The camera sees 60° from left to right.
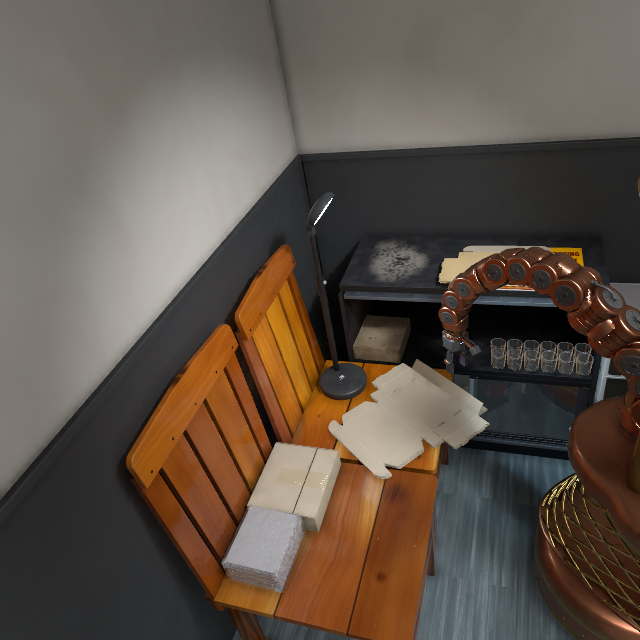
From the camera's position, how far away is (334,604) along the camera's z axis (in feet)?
4.556

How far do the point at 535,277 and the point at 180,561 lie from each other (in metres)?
1.191

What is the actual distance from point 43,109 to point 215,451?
0.910 metres

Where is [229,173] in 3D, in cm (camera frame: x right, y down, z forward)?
(-27.1, -43.9, 165.9)

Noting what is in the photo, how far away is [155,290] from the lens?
52.93 inches

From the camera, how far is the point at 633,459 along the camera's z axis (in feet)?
4.027

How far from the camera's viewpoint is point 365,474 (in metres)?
1.694

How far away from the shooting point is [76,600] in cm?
112.8

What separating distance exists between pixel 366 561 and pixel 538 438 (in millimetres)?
1002

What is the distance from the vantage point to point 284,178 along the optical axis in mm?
2000

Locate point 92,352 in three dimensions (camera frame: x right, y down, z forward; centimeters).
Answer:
(-47.4, 6.8, 115.2)

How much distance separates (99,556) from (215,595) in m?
0.401

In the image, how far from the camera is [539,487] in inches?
82.03

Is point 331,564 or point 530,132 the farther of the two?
point 530,132

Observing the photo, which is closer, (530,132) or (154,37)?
(154,37)

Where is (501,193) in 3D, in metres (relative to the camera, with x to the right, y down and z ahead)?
(0.657, -0.458, 2.002)

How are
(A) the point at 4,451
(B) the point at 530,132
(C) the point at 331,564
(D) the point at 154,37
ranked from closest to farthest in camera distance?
(A) the point at 4,451 < (D) the point at 154,37 < (C) the point at 331,564 < (B) the point at 530,132

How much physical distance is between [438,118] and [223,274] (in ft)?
3.092

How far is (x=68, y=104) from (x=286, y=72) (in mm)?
1097

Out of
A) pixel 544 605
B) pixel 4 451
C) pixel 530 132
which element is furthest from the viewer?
pixel 530 132

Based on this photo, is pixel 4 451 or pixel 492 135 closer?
pixel 4 451

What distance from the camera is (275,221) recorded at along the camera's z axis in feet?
6.444

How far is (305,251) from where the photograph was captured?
7.416 feet
